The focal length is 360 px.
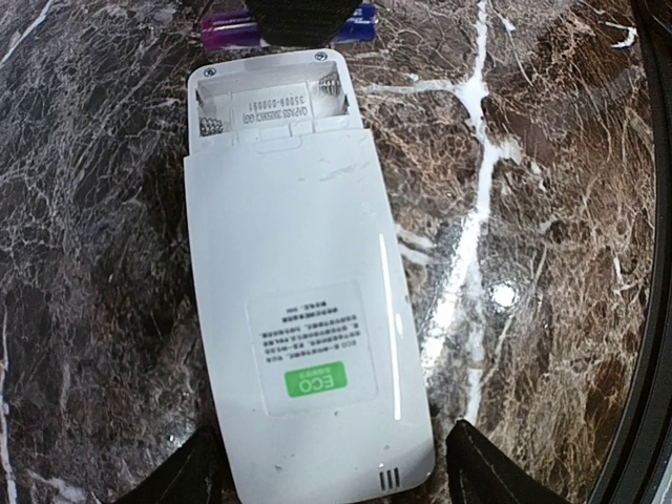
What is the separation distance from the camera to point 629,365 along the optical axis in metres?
0.109

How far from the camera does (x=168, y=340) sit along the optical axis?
0.328 ft

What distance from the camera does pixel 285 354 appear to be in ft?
0.279

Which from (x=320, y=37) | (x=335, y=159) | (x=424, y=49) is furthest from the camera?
(x=424, y=49)

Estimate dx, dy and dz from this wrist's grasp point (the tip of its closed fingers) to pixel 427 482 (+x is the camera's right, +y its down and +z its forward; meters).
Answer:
(0.030, 0.020, 0.005)

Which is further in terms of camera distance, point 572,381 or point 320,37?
point 572,381

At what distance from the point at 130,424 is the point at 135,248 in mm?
57

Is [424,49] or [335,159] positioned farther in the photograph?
[424,49]

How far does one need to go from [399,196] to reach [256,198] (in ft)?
0.154

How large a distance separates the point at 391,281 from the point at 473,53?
0.358 feet

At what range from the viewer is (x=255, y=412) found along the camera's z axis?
0.269 feet

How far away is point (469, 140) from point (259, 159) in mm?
76

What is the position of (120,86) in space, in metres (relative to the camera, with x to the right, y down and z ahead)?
(-0.080, -0.065, 0.114)

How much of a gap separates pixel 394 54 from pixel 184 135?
8.4cm

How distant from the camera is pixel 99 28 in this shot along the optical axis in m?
0.118

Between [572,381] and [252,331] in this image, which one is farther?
[572,381]

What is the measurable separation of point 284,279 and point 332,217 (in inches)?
0.79

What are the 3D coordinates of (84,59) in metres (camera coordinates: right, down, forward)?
(-0.105, -0.084, 0.115)

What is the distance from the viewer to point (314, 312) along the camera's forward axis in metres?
0.087

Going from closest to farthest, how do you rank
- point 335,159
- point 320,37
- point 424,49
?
point 320,37 → point 335,159 → point 424,49

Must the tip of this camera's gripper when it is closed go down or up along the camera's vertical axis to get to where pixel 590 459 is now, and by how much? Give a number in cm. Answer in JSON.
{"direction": "down", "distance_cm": 2.9}

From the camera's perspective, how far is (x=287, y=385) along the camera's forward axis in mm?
84

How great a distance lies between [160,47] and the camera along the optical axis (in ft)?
0.387

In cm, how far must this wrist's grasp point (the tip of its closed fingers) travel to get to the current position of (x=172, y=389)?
5.1

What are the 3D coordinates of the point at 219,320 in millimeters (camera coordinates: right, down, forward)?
(-26, 17, 85)

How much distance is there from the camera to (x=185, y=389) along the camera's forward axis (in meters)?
0.098

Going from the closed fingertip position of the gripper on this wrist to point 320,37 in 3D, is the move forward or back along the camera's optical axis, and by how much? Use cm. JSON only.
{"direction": "back", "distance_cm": 2.1}
